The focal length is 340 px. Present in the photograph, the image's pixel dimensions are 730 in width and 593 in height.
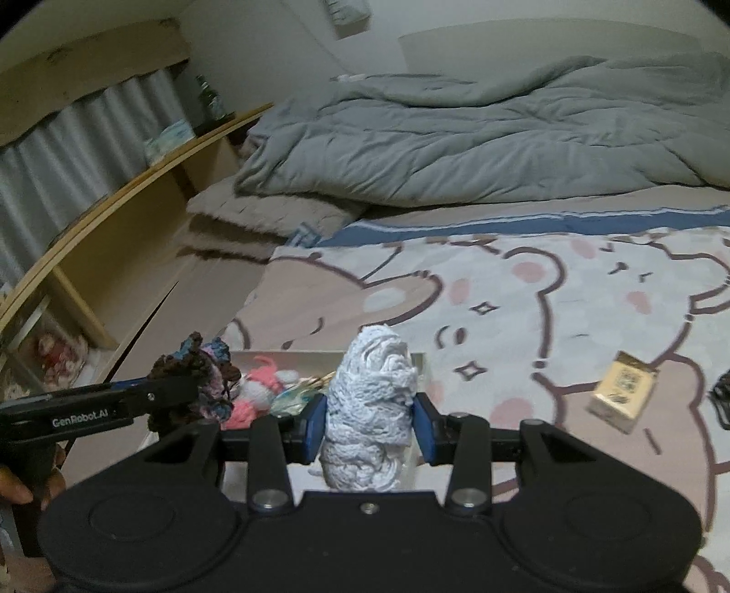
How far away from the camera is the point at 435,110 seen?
0.763 metres

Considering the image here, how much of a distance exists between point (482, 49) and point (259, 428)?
121.0cm

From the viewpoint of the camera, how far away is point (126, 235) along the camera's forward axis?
0.831 m

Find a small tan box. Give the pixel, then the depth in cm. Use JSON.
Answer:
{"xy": [623, 397], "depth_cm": 25.1}

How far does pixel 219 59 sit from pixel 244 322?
123.0 cm

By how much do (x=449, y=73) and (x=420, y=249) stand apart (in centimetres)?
80.1

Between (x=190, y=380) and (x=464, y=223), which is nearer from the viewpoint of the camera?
(x=190, y=380)

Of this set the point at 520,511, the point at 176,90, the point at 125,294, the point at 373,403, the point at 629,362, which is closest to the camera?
the point at 520,511

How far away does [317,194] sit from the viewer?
74.6 cm

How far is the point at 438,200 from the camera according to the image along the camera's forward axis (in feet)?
2.237

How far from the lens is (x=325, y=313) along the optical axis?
53.6cm

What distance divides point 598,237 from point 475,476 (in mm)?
518

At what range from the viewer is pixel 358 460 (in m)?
0.118

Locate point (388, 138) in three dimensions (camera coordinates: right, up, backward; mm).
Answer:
(38, 406, -700)

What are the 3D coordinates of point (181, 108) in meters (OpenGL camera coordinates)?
(-0.786, 0.859, -1.044)

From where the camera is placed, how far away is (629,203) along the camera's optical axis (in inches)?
19.61

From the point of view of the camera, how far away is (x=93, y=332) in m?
0.602
